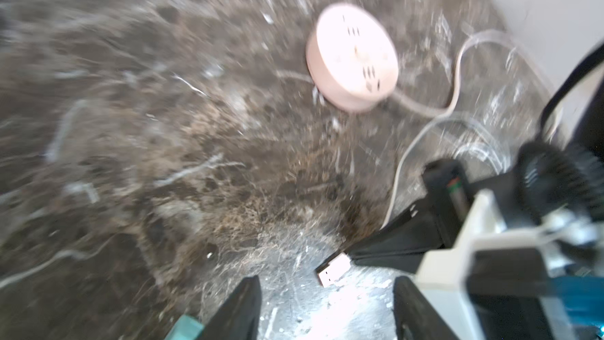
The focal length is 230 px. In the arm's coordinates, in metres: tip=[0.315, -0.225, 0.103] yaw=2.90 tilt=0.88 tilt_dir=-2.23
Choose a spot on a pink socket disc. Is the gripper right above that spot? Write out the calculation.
Pink socket disc: at (353, 57)
Going straight down, the gripper lands at: (270, 264)
Gap right in the image: about 0.062 m
Gap up in the image: about 0.180 m
Image right, in the arm's axes = (cos(yaw), sin(yaw)) = (cos(2.90), sin(2.90)) = (-0.971, 0.239)
Image up, in the arm's axes = (-sin(yaw), cos(yaw)) = (-0.239, -0.971)
Move = gap right * image right + gap up * image up = 0.062 * (-0.971, 0.239) + 0.180 * (-0.239, -0.971) = (-0.103, -0.160) m
Target = tip + move = (0.315, -0.225) + (-0.103, -0.160) = (0.212, -0.385) m
Length of the move = sqrt((-0.103)^2 + (-0.160)^2) = 0.190 m
Lined up (within 0.02 m)? 0.190 >= 0.02, so no
